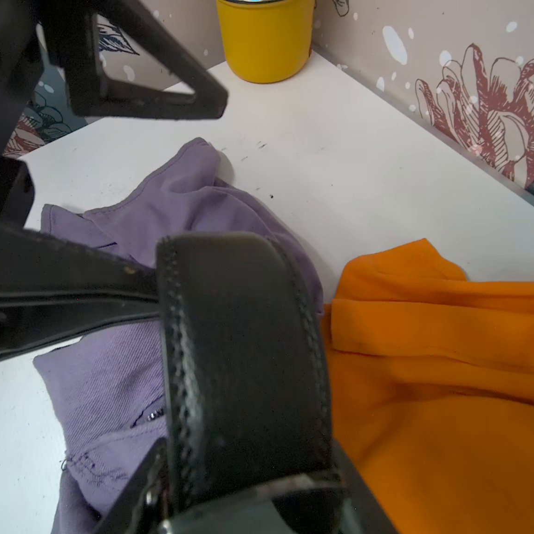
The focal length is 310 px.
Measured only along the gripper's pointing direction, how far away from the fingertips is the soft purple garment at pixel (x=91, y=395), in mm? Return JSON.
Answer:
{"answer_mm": 130}
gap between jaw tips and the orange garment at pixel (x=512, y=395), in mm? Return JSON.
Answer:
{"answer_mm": 278}
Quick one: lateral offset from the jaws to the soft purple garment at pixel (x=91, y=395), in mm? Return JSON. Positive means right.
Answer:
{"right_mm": -132}
